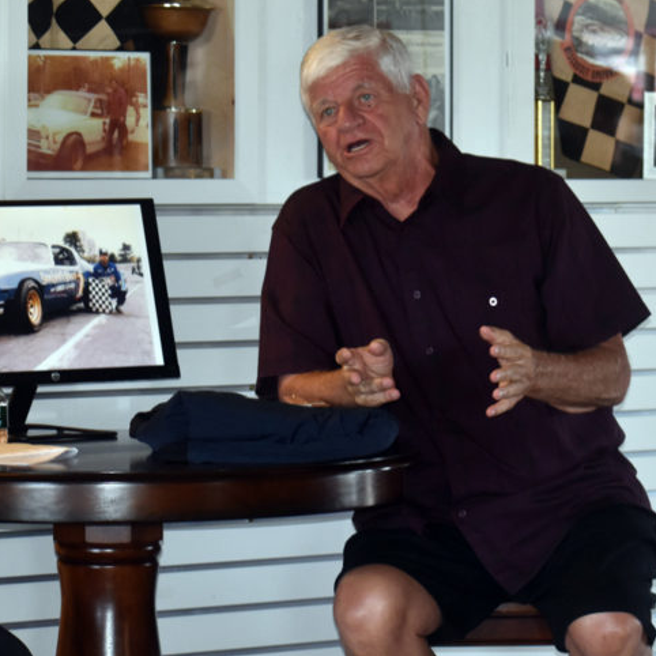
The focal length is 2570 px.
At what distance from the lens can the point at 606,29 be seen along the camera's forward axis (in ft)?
21.1

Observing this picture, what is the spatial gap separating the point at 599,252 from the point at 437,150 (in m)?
0.48

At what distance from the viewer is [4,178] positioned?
5497 mm

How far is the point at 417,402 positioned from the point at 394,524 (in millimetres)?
243

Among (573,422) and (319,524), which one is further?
(319,524)

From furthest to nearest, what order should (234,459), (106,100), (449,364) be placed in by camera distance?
(106,100) > (449,364) > (234,459)

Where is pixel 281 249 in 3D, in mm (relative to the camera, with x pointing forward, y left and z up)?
(5030, 92, 153)

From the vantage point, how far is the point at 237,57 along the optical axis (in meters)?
5.78

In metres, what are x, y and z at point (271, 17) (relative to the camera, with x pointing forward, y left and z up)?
(5.83, 0.13, 0.71)

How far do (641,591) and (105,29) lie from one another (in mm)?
2164

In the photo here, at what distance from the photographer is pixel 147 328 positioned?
192 inches

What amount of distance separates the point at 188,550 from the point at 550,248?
142 centimetres

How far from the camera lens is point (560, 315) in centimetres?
470

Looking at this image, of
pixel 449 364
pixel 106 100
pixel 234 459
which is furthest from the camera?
pixel 106 100

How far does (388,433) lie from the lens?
4.10 meters

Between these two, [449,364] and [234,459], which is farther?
[449,364]

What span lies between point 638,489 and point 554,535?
0.82ft

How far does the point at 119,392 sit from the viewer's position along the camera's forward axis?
5652 mm

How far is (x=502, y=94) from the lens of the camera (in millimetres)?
6106

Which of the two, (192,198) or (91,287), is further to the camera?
(192,198)

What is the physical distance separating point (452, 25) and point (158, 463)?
231 cm

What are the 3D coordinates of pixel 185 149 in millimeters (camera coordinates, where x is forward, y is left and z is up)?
(5813, 322, 406)

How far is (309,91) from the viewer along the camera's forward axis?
5022 mm
